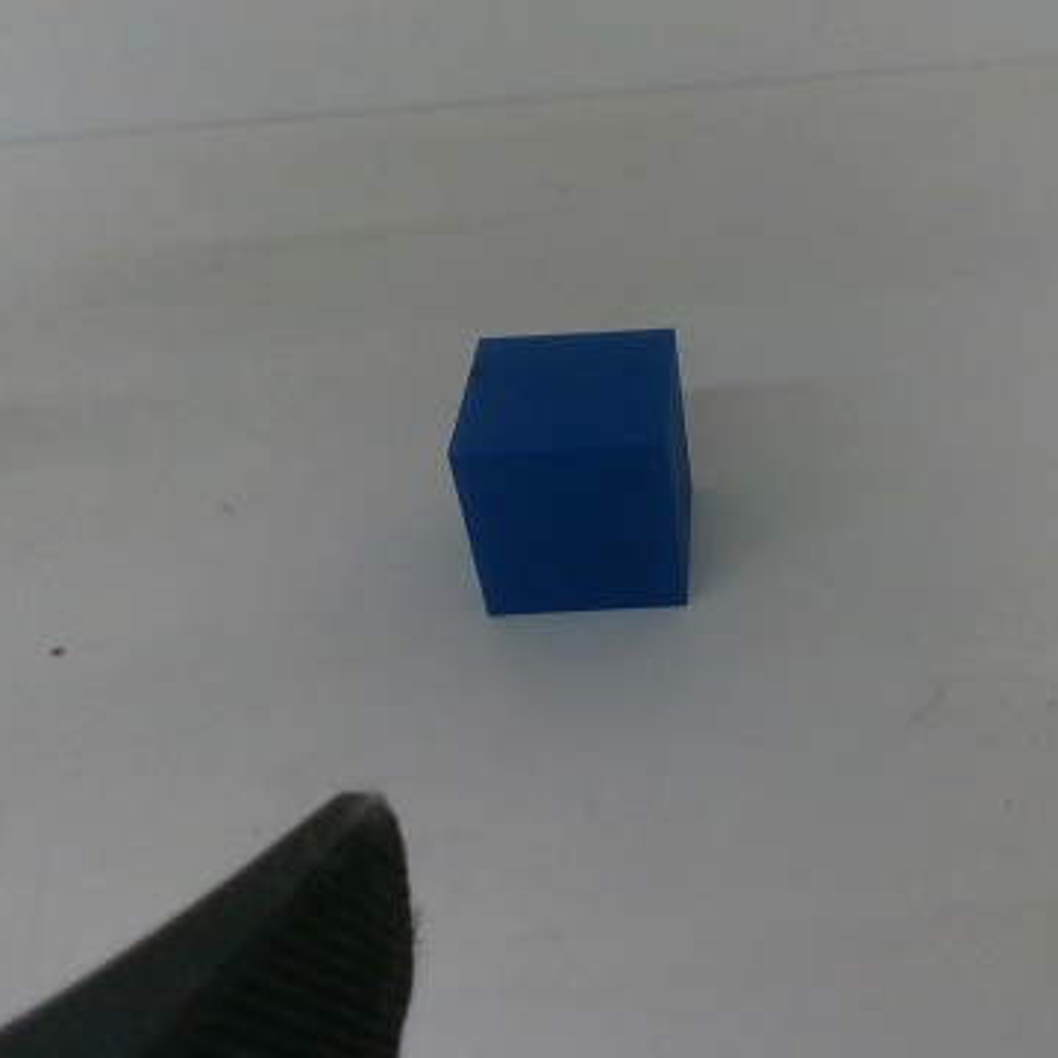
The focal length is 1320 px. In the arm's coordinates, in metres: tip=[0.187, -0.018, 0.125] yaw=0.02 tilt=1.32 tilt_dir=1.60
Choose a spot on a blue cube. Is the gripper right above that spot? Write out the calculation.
Blue cube: at (571, 468)
Going straight down, the gripper lands: below the picture
Gap right in the picture ≈ -0.048 m
Gap up in the picture ≈ 0.179 m
Picture right, in the arm's axes = (cos(yaw), sin(yaw)) = (cos(0.02), sin(0.02)) = (1.000, 0.020)
Picture up, in the arm's axes = (-sin(yaw), cos(yaw)) = (-0.020, 1.000)
Move = gap right · picture right + gap up · picture up = -0.048 · (1.000, 0.020) + 0.179 · (-0.020, 1.000) = (-0.052, 0.178) m
Goal = tip + move = (0.187, -0.018) + (-0.052, 0.178) = (0.135, 0.160) m
Distance to move = √((-0.052)² + 0.178²) = 0.185 m
Lined up (within 0.02 m)? 0.185 ≥ 0.02, so no
